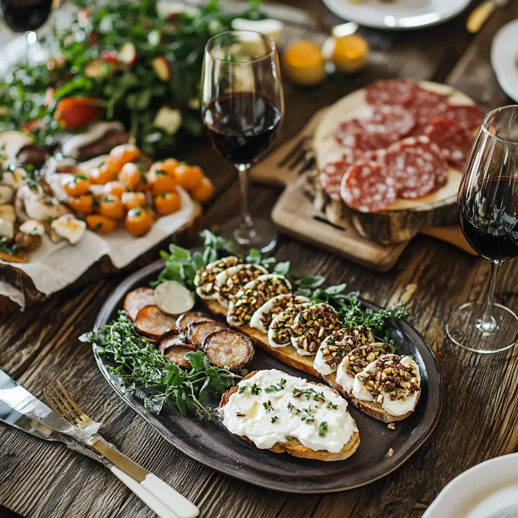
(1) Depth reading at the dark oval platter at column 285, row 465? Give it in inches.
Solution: Approximately 29.8 inches
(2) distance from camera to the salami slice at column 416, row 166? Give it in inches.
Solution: Approximately 38.9 inches
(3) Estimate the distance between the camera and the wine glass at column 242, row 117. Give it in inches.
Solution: Approximately 35.7 inches
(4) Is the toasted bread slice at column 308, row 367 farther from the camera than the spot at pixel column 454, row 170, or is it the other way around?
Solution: The spot at pixel column 454, row 170
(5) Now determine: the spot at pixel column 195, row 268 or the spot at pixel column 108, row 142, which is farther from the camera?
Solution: The spot at pixel column 108, row 142
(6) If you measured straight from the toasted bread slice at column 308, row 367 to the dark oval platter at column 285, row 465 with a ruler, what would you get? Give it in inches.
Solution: Approximately 3.9 inches
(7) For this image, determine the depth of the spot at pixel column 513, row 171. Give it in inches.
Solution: Approximately 29.7 inches
